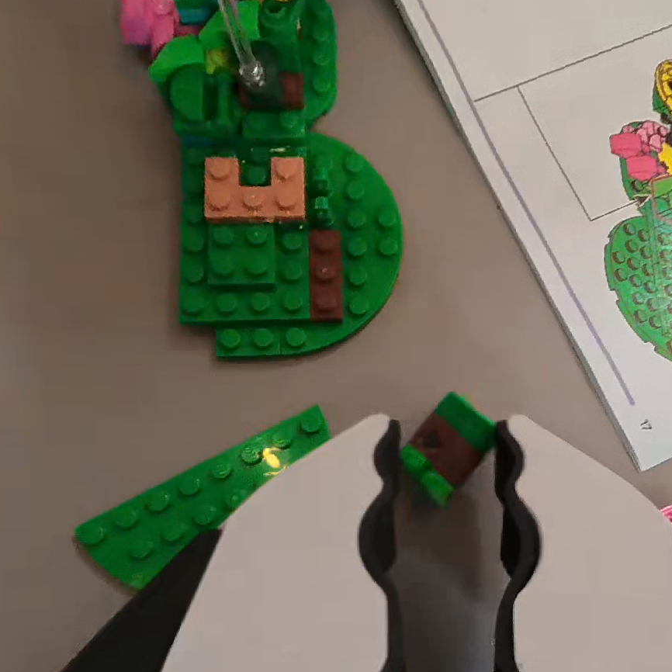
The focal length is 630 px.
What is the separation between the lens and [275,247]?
0.564ft

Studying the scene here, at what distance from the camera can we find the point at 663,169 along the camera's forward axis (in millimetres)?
176

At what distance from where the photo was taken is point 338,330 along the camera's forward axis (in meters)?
0.166

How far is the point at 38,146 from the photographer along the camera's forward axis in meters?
0.198

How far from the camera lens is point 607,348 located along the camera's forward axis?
15.9 centimetres

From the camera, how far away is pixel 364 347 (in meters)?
0.167

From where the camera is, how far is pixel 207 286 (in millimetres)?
171

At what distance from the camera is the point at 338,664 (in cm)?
6.8

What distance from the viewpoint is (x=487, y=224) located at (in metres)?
0.177
